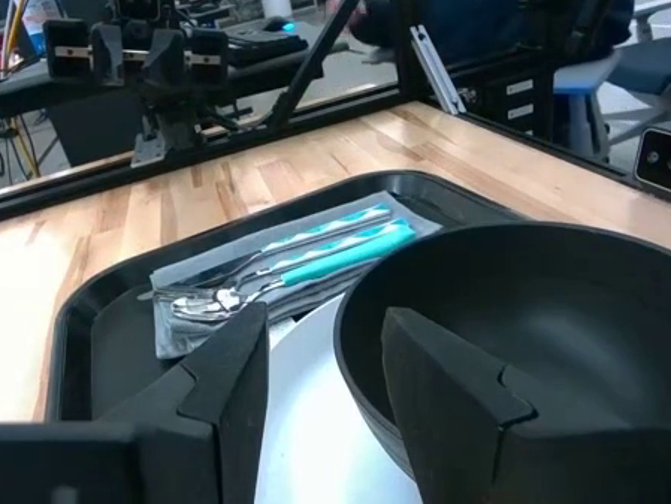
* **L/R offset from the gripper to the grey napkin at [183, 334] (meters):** left: 0.083
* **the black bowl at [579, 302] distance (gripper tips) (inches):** 7.3
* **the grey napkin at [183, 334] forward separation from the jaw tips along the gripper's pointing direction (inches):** 8.2
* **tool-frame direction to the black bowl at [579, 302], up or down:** down
